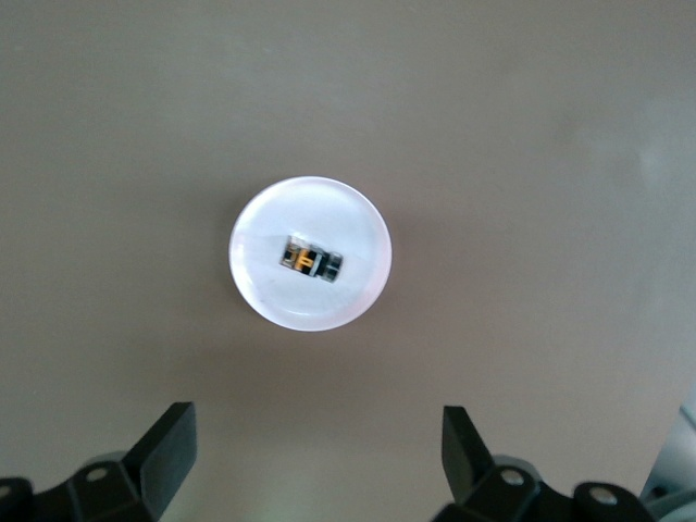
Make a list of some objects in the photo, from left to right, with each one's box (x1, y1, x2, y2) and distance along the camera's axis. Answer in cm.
white round plate: [229, 177, 391, 332], 48.9 cm
small black battery: [281, 236, 343, 283], 48.3 cm

